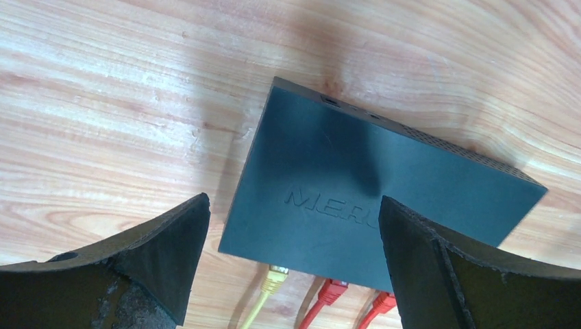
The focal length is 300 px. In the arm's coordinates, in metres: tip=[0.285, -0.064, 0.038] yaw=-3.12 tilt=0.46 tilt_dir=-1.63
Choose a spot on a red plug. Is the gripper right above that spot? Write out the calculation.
Red plug: at (334, 288)
Where the gripper would land: (292, 197)
Offset right in the image ≈ 0.029 m
Offset up in the image ≈ -0.079 m
Image right, in the arm's axes = (cos(yaw), sin(yaw)) = (cos(-3.12), sin(-3.12)) = (-1.000, -0.022)
Image up, in the arm's axes = (-sin(yaw), cos(yaw)) = (0.022, -1.000)
Move = offset right × image right + offset up × image up = 0.029 × (-1.000, -0.022) + (-0.079) × (0.022, -1.000) = (-0.031, 0.078) m
Goal = tip + move = (0.285, -0.064) + (-0.031, 0.078) = (0.254, 0.014) m
Distance to move = √((-0.031)² + 0.078²) = 0.084 m
Lined up (within 0.02 m)? 0.084 ≥ 0.02, so no
